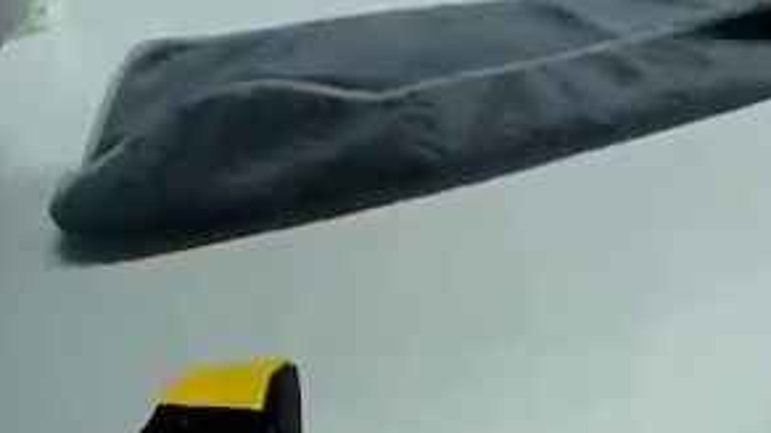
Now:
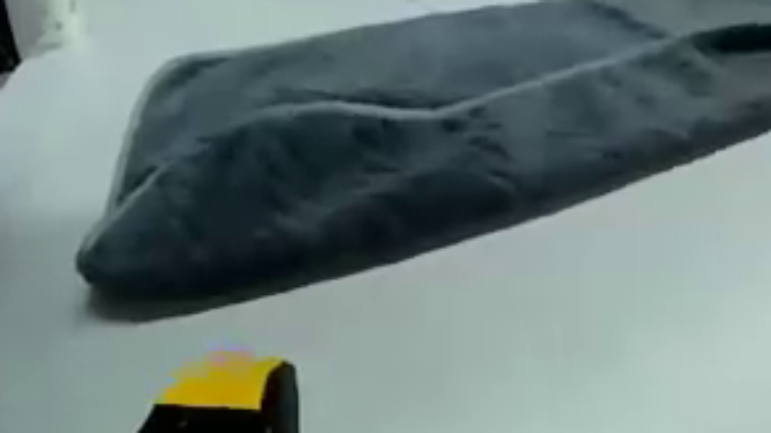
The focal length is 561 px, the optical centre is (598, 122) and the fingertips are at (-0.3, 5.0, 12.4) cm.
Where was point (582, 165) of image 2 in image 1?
[508, 142]
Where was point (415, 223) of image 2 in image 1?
[352, 185]
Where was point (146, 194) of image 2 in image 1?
[118, 154]
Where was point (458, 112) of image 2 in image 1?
[399, 94]
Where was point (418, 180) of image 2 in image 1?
[357, 149]
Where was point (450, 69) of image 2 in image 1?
[399, 59]
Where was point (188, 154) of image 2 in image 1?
[158, 121]
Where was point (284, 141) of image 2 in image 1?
[245, 112]
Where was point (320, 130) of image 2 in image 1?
[276, 104]
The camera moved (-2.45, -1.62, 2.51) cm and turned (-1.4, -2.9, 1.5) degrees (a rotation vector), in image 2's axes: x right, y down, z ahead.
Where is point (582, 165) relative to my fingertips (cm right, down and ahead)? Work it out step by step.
Same point in image 1: (508, 142)
Lens distortion: small
With the camera's turn undone = (508, 142) rotated by (1.4, 2.9, -1.5) degrees = (537, 130)
Disparity in x = 537 - 582 = -45 px
Pixels from centre = 537 - 598 = -61 px
Depth = (focal length * move right - pixels from centre * move ahead) / disparity = (561 * (-2.45) - (-61) * 2.51) / (-45) = (-1374.45 - (-153.11)) / (-45) = -1221.34 / (-45) = 27.1 cm
Right of the camera = (x - centre x) * depth / focal length = (582 - 598) * 27.1 / 561 = -0.8 cm
Down from the camera = (y - centre y) * depth / focal length = (165 - 122) * 27.1 / 561 = 2.1 cm
From the fingertips = (right, down, depth) - fingertips = (-0.8, 2.1, 27.1) - (-0.3, 5.0, 12.4) = (-0.5, -2.9, 14.7) cm
Would the fingertips close on that exact spot? no
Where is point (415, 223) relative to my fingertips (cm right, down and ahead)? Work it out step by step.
Same point in image 1: (352, 185)
Lens distortion: noticeable, but triangulation still works here
With the camera's turn undone = (352, 185) rotated by (1.4, 2.9, -1.5) degrees = (387, 176)
Disparity in y = 176 - 223 = -47 px
Pixels from centre = 176 - 122 = 54 px
Depth = (focal length * move down - pixels from centre * move ahead) / disparity = (561 * (-1.62) - 54 * 2.51) / (-47) = (-908.82 - 135.54) / (-47) = -1044.36 / (-47) = 22.2 cm
Right of the camera: about -7.6 cm
Down from the camera: about 4.2 cm
From the fingertips = (right, down, depth) - fingertips = (-7.6, 4.2, 22.2) - (-0.3, 5.0, 12.4) = (-7.3, -0.8, 9.8) cm
Would the fingertips close on that exact spot? no
